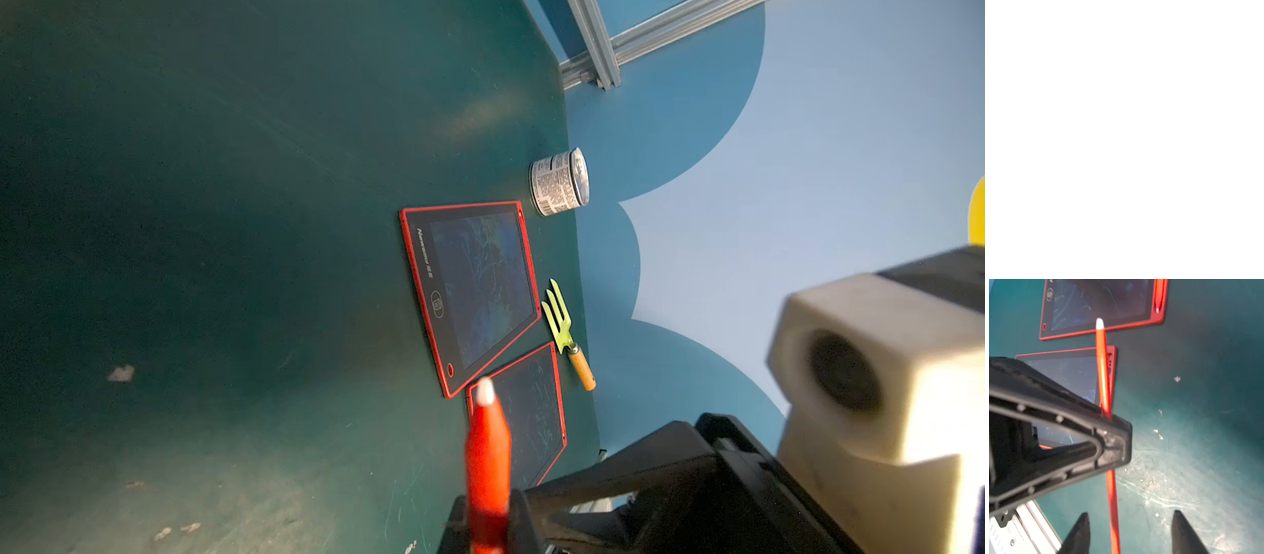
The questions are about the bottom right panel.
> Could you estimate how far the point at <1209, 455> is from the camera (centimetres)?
Somewhere near 19.5 centimetres.
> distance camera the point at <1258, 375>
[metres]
Maybe 0.180 metres.
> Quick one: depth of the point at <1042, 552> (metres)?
Maybe 0.298 metres.
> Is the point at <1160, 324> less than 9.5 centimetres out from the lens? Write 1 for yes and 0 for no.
0
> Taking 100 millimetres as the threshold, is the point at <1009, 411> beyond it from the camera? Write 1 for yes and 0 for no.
0
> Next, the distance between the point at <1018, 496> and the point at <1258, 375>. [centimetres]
Somewhere around 20.5 centimetres.
